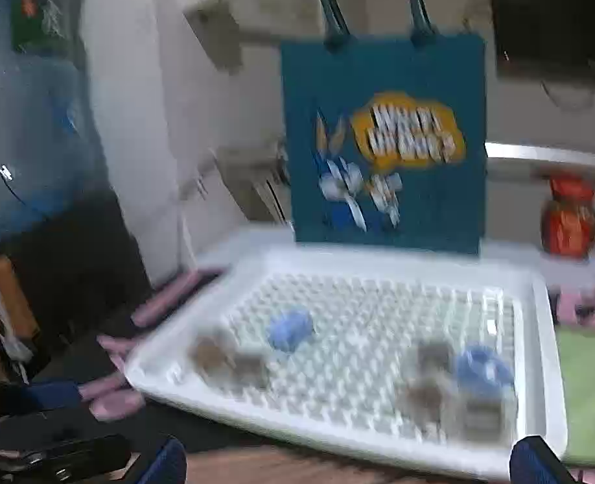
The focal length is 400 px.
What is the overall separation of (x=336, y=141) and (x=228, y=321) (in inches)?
10.73

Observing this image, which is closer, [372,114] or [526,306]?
[526,306]

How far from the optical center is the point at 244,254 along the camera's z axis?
57.7 cm

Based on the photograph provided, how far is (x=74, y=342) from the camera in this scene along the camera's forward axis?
48.4cm

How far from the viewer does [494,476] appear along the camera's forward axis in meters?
0.156

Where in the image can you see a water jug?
(13, 104)

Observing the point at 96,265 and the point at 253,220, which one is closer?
the point at 96,265

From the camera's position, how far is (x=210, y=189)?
663mm

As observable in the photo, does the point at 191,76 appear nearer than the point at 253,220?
Yes

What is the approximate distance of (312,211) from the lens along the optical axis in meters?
0.550

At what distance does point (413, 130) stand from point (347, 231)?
0.532 feet

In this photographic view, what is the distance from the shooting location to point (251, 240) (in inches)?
25.06

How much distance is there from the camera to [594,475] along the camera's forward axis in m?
0.159

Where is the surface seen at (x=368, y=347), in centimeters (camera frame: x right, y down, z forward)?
(5.7, 8.4, 30.9)

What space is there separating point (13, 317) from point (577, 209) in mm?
738

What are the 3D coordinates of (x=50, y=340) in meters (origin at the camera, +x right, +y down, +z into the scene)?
(-0.335, 0.110, 0.448)

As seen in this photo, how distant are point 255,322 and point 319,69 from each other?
0.327 metres

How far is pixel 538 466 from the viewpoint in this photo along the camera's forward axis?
0.075 metres
